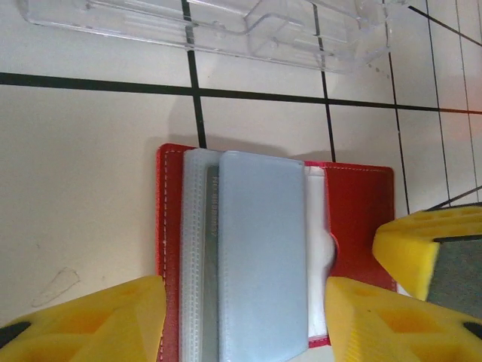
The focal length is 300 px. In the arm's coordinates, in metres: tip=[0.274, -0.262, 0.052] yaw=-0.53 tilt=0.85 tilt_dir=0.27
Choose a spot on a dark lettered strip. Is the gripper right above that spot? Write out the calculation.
Dark lettered strip: pixel (212, 226)
Where the gripper would land: (192, 274)
Gap right in the image ≈ 0.009 m
Gap up in the image ≈ 0.019 m
Image right, in the arm's axes = (cos(yaw), sin(yaw)) = (cos(-0.53), sin(-0.53)) = (0.863, -0.506)
Image up, in the arm's axes = (-sin(yaw), cos(yaw)) = (0.506, 0.863)
Move = gap right × image right + gap up × image up = 0.009 × (0.863, -0.506) + 0.019 × (0.506, 0.863) = (0.017, 0.012) m
New position = tip + move = (0.274, -0.262) + (0.017, 0.012) = (0.291, -0.250) m
Length of the move = √(0.017² + 0.012²) = 0.021 m
Lined up (within 0.02 m)? 0.021 ≥ 0.02, so no
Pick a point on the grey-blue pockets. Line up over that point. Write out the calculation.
Grey-blue pockets: pixel (260, 256)
Where the gripper would land: (192, 274)
Gap right in the image ≈ 0.033 m
Gap up in the image ≈ 0.004 m
Image right, in the arm's axes = (cos(yaw), sin(yaw)) = (cos(-0.53), sin(-0.53)) = (0.863, -0.506)
Image up, in the arm's axes = (-sin(yaw), cos(yaw)) = (0.506, 0.863)
Move = gap right × image right + gap up × image up = 0.033 × (0.863, -0.506) + 0.004 × (0.506, 0.863) = (0.031, -0.013) m
New position = tip + move = (0.274, -0.262) + (0.031, -0.013) = (0.305, -0.275) m
Length of the move = √(0.031² + (-0.013)²) = 0.034 m
Already lined up (within 0.02 m)? 0.034 ≥ 0.02, so no
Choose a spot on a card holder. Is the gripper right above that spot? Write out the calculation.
Card holder: pixel (354, 219)
Where the gripper would land: (192, 274)
Gap right in the image ≈ 0.107 m
Gap up in the image ≈ 0.022 m
Image right, in the arm's axes = (cos(yaw), sin(yaw)) = (cos(-0.53), sin(-0.53)) = (0.863, -0.506)
Image up, in the arm's axes = (-sin(yaw), cos(yaw)) = (0.506, 0.863)
Move = gap right × image right + gap up × image up = 0.107 × (0.863, -0.506) + 0.022 × (0.506, 0.863) = (0.103, -0.035) m
New position = tip + move = (0.274, -0.262) + (0.103, -0.035) = (0.377, -0.297) m
Length of the move = √(0.103² + (-0.035)²) = 0.109 m
Lined up (within 0.02 m)? 0.109 ≥ 0.02, so no
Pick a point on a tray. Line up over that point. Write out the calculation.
Tray: pixel (226, 23)
Where the gripper would land: (192, 274)
Gap right in the image ≈ 0.021 m
Gap up in the image ≈ 0.121 m
Image right, in the arm's axes = (cos(yaw), sin(yaw)) = (cos(-0.53), sin(-0.53)) = (0.863, -0.506)
Image up, in the arm's axes = (-sin(yaw), cos(yaw)) = (0.506, 0.863)
Move = gap right × image right + gap up × image up = 0.021 × (0.863, -0.506) + 0.121 × (0.506, 0.863) = (0.079, 0.094) m
New position = tip + move = (0.274, -0.262) + (0.079, 0.094) = (0.353, -0.168) m
Length of the move = √(0.079² + 0.094²) = 0.123 m
Already lined up (within 0.02 m)? 0.123 ≥ 0.02, so no
